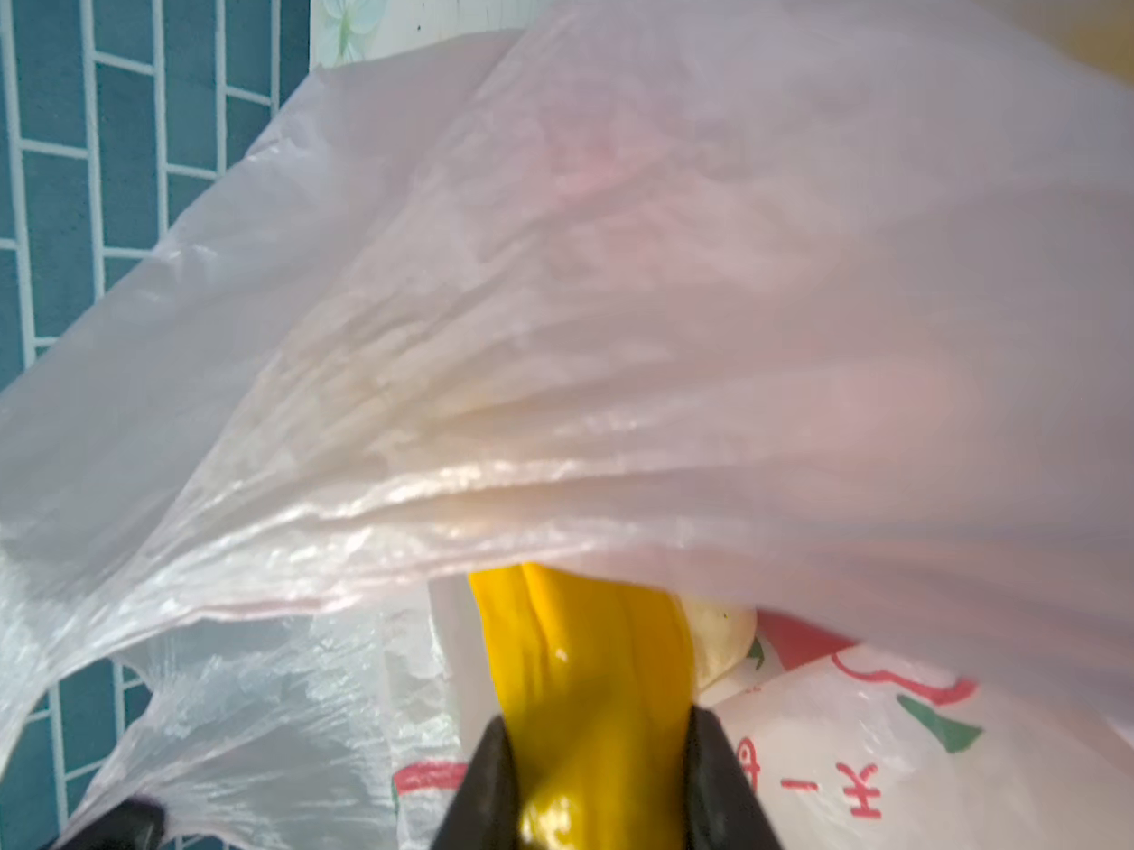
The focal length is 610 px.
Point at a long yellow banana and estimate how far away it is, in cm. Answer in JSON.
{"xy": [607, 711], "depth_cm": 7.3}
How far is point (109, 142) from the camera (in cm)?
44.6
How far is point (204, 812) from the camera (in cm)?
19.7
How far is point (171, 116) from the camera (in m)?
0.469
